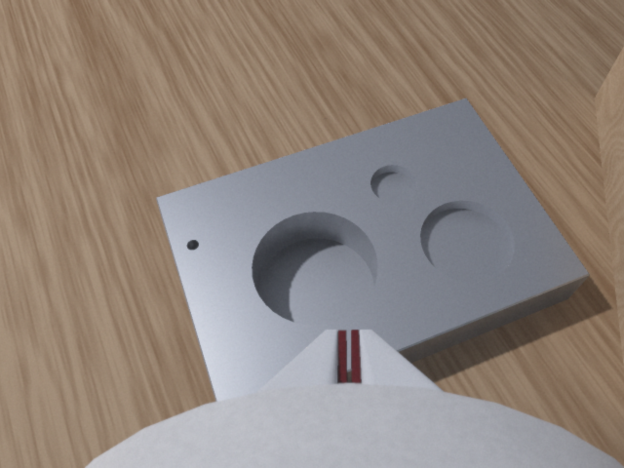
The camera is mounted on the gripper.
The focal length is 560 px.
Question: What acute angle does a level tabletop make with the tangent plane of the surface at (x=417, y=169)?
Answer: Approx. 1°.

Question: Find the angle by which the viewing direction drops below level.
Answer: Approx. 60°.

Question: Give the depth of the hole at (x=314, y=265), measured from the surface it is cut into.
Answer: Approx. 2 cm.

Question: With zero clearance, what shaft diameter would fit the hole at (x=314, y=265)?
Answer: Approx. 4 cm.

